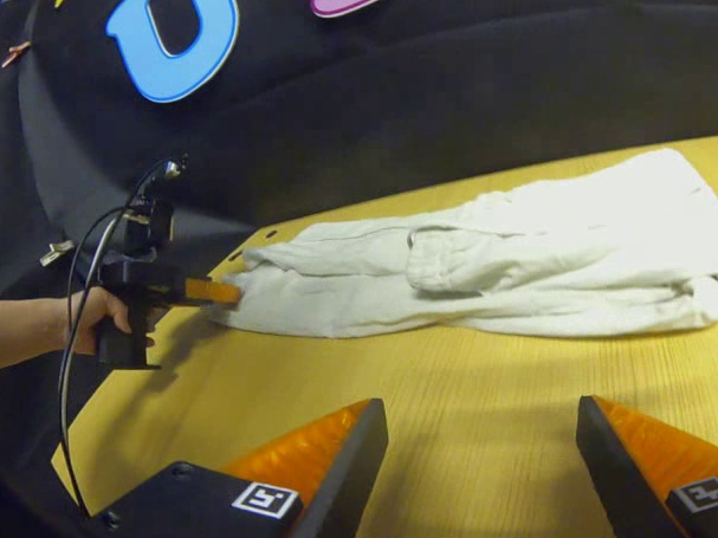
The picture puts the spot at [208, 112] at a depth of 547 mm.
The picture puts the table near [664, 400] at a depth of 148 mm.
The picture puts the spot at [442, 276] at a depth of 287 mm.
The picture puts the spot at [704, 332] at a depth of 161 mm.
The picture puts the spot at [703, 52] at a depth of 235 mm.
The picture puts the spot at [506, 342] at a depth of 251 mm.
